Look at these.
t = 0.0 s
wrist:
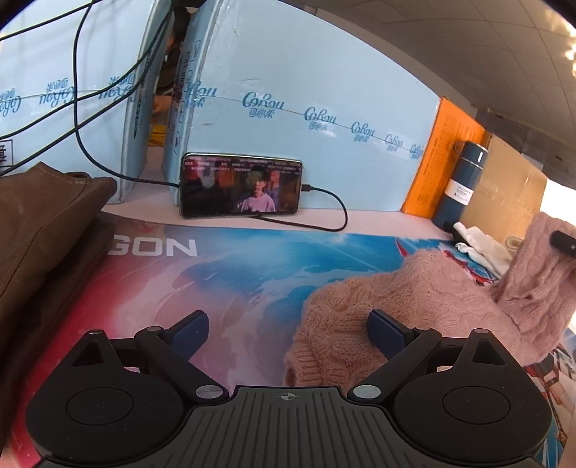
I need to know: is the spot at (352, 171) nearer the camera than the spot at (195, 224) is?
no
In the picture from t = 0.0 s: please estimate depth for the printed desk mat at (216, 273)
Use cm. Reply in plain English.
21.7 centimetres, roughly.
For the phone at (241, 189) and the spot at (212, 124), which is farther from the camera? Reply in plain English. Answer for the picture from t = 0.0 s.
The phone at (241, 189) is the more distant one.
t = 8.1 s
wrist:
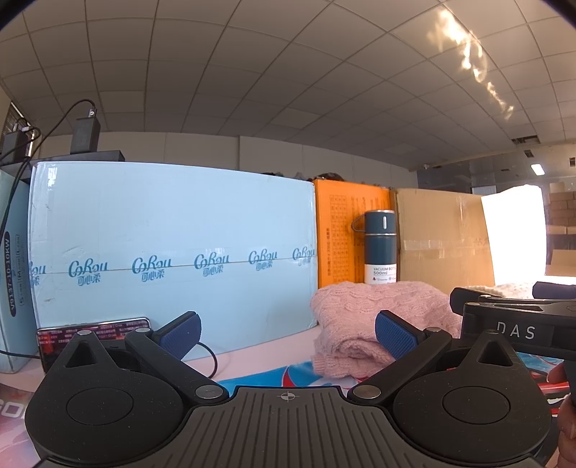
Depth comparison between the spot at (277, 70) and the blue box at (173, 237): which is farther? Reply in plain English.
Probably the spot at (277, 70).
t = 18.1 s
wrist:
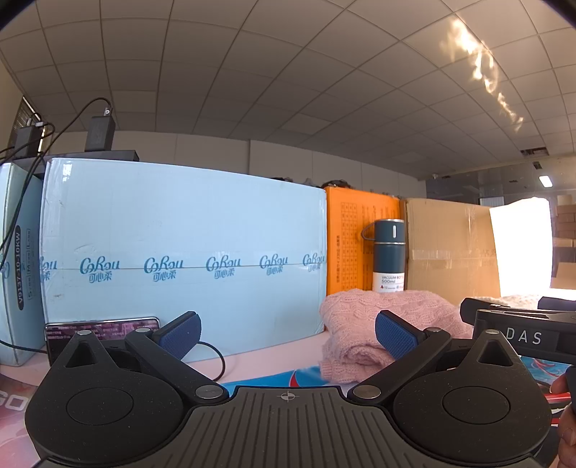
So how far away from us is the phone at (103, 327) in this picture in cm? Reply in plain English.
Roughly 25.6 centimetres.
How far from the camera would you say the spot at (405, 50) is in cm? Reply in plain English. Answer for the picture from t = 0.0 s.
332.2 centimetres, roughly.
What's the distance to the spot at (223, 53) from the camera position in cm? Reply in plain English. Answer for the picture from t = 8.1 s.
The depth is 194.4 centimetres.
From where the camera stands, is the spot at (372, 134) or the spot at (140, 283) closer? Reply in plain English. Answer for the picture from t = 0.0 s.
Should be the spot at (140, 283).
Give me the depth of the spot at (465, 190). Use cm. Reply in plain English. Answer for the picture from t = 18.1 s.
It's 502.8 centimetres away.
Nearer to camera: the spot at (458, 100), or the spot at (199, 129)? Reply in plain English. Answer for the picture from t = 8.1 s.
The nearer one is the spot at (458, 100).
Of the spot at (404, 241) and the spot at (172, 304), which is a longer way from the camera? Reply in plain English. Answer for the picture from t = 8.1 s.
The spot at (404, 241), by depth.
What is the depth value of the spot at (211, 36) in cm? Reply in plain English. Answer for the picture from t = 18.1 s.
It's roughly 165.4 centimetres from the lens.
